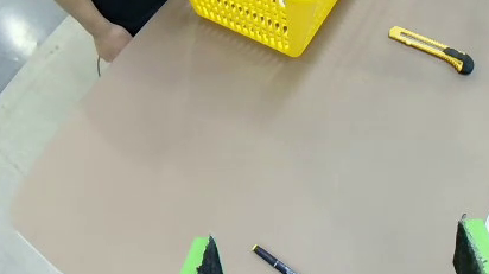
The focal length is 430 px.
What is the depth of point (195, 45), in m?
0.642
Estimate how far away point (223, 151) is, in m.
0.566
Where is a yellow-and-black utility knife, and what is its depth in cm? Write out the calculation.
Pixel: (450, 55)
Edge pixels: (393, 27), (473, 68)
Apparent size = √((473 - 393)² + (68 - 27)²) = 90 px
Real size ≈ 14.4 cm
Depth = focal length · real size / apparent size = 430 · 14.4 / 90 = 68.8 cm
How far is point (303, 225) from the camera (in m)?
0.527
